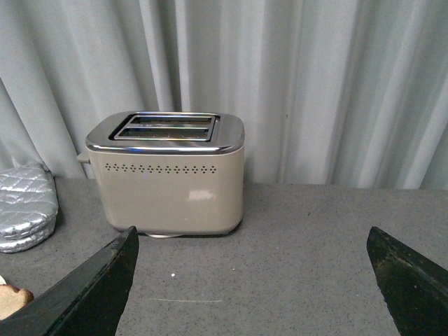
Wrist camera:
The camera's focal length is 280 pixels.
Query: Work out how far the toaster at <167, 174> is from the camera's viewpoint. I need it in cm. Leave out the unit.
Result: 42.1
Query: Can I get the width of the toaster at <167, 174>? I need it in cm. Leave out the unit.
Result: 23.5
